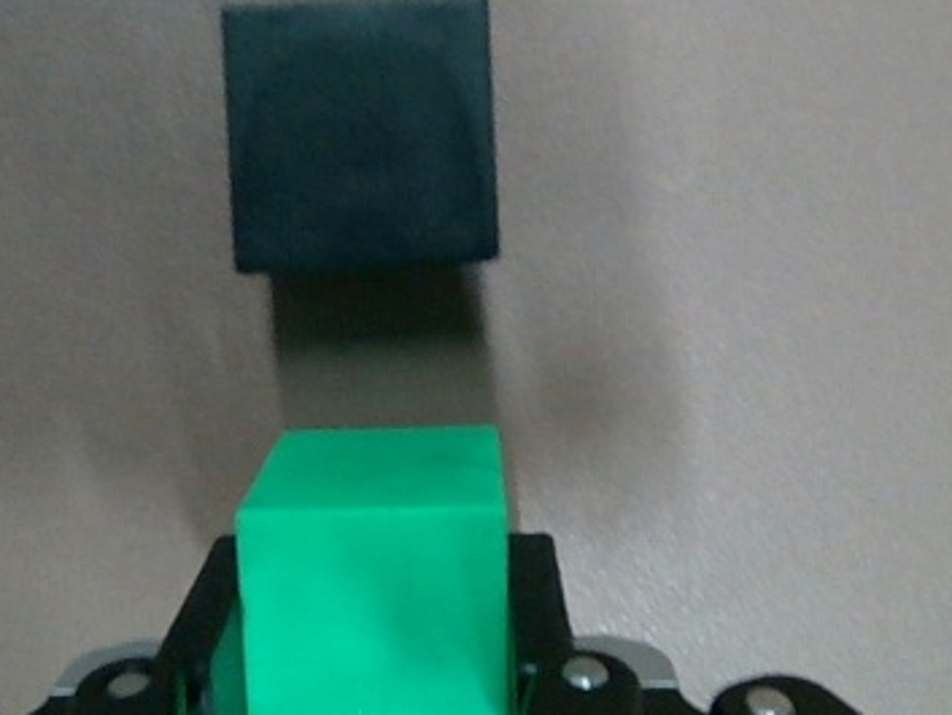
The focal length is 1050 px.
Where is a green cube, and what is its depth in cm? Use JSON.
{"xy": [370, 530], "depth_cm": 13.5}
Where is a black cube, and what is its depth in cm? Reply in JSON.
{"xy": [357, 95], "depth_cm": 13.6}
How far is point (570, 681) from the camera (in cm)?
11.5
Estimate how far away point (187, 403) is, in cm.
17.1
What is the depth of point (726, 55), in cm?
17.4
